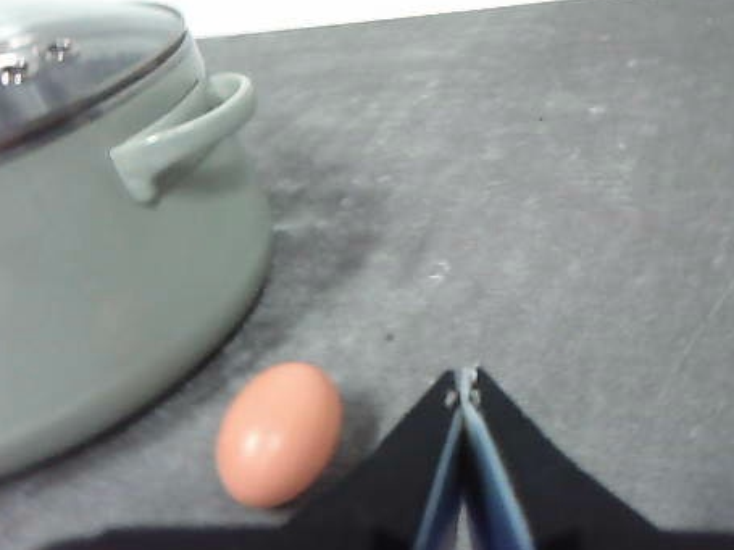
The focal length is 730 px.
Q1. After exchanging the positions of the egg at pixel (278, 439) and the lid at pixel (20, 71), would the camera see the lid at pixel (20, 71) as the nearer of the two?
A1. yes

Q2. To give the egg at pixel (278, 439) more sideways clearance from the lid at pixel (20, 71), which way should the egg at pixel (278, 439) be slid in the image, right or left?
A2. right

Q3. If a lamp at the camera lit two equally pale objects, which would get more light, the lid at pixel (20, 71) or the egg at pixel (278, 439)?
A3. the egg

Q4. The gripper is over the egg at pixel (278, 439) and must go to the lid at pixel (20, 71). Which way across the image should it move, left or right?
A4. left

